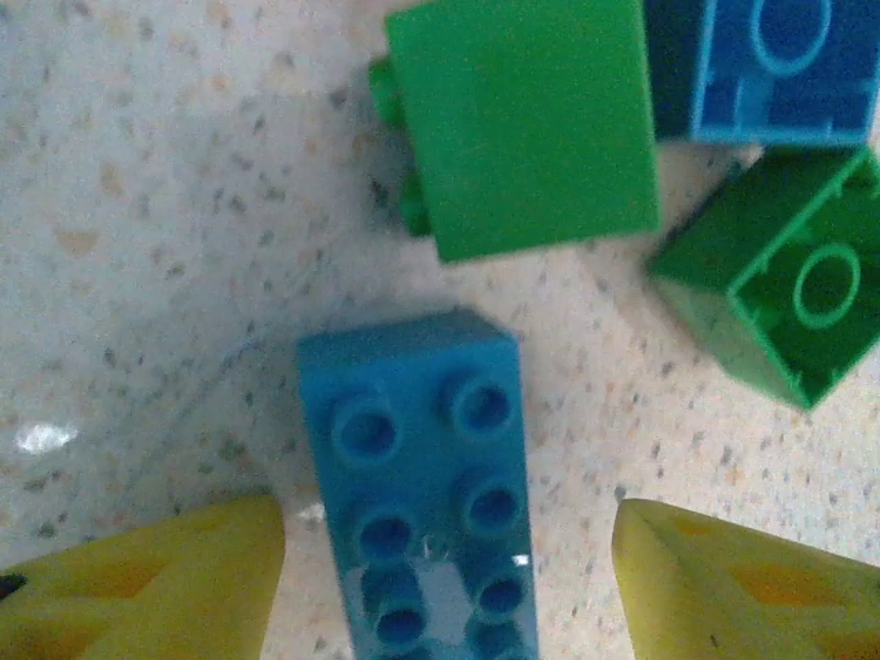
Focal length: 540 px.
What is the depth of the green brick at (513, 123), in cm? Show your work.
True span ~ 2.9 cm
Edges: (408, 134), (650, 111)
Span in pixels = sqrt((650 - 408)**2 + (134 - 111)**2) = 243 px
Depth = focal length * true span / span in pixels = 540 * 2.9 / 243 = 6.4 cm
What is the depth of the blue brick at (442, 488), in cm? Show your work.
True span ~ 3.0 cm
Edges: (323, 496), (525, 483)
Span in pixels = sqrt((525 - 323)**2 + (496 - 483)**2) = 202 px
Depth = focal length * true span / span in pixels = 540 * 3.0 / 202 = 8.0 cm
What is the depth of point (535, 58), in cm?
6.0
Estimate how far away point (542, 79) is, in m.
0.061
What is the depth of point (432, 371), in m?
0.075
